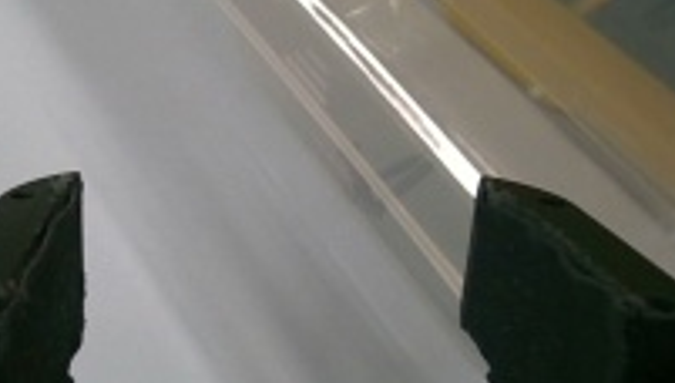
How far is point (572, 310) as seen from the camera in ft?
0.27

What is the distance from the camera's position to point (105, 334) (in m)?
0.21

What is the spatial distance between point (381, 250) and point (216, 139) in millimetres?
65

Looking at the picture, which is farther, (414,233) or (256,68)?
(256,68)

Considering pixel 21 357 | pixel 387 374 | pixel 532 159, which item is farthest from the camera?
pixel 532 159

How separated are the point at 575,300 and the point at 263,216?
156 millimetres

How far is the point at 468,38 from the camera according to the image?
0.852ft

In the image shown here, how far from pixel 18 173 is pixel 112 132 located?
0.115 feet

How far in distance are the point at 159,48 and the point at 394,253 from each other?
0.367 ft

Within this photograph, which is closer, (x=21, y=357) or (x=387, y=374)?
(x=21, y=357)

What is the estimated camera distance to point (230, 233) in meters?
0.23

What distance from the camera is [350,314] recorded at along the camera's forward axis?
0.22 meters

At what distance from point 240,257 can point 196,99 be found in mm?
61

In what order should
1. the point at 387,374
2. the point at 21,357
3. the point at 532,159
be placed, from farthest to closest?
the point at 532,159 > the point at 387,374 > the point at 21,357

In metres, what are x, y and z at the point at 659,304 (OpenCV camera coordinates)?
(0.030, 0.011, 0.076)

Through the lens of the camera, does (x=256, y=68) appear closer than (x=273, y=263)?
No

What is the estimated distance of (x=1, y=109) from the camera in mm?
246

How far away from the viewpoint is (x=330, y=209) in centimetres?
23.2

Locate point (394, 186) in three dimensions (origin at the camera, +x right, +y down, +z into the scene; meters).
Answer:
(0.016, -0.002, 0.227)

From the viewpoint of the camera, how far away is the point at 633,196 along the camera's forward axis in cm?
23.6

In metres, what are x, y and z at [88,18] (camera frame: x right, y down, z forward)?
(-0.094, -0.066, 0.264)

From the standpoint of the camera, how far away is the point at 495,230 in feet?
0.32
